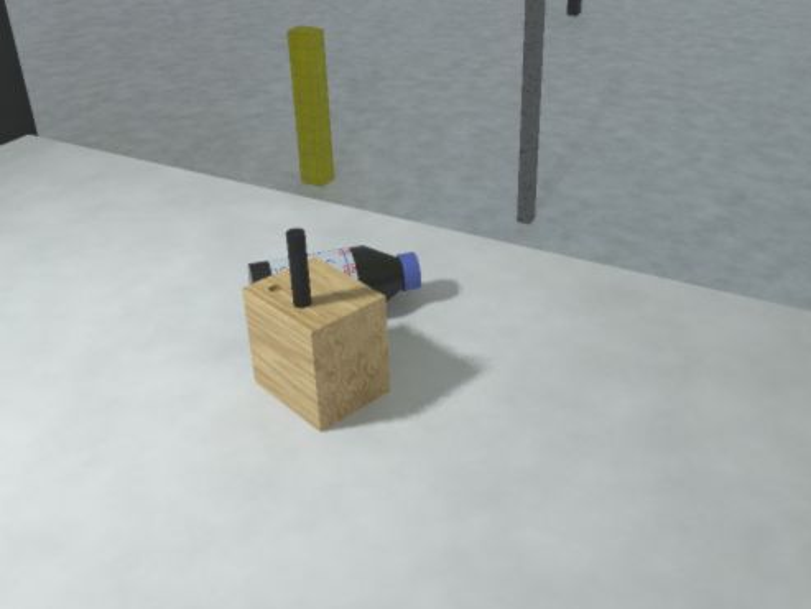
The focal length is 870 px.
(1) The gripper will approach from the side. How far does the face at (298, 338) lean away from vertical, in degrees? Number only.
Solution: 1
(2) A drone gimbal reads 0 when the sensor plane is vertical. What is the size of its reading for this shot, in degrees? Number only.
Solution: 32
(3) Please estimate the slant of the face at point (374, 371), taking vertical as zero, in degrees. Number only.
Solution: 0
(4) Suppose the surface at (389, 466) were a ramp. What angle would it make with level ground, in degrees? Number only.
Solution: 0
